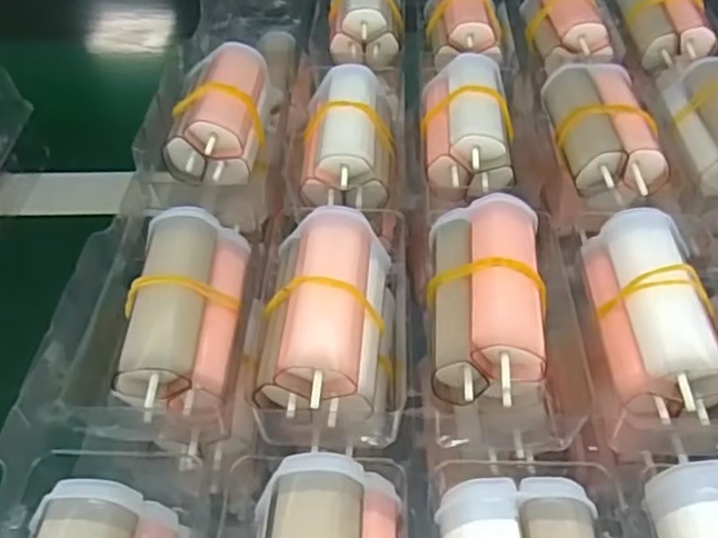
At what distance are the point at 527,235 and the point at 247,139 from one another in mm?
119

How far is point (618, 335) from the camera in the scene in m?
0.21

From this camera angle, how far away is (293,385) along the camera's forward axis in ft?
0.64

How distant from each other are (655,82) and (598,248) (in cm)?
14.2

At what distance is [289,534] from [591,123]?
0.19 metres

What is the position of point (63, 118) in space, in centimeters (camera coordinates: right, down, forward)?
(-19.7, -10.0, 45.6)

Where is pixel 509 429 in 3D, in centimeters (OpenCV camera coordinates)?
(4.9, 5.3, 22.1)

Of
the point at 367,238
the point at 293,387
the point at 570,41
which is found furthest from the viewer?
the point at 570,41

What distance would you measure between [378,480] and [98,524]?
0.07 metres

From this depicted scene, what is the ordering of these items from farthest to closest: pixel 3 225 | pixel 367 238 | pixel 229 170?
pixel 3 225, pixel 229 170, pixel 367 238

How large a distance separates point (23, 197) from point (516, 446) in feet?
1.08

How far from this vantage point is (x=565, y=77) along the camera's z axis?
0.29 m

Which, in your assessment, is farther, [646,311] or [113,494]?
[646,311]

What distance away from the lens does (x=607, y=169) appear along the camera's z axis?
0.845 feet

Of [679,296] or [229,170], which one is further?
[229,170]

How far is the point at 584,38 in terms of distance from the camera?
0.33 m

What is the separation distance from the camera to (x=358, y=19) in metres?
0.33

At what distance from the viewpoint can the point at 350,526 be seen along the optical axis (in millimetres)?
161

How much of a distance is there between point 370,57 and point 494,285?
18.2cm

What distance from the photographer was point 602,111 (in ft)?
0.88

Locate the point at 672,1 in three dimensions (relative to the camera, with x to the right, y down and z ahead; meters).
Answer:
(0.155, -0.132, 0.335)

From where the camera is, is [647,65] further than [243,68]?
Yes

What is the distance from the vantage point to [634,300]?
208 millimetres
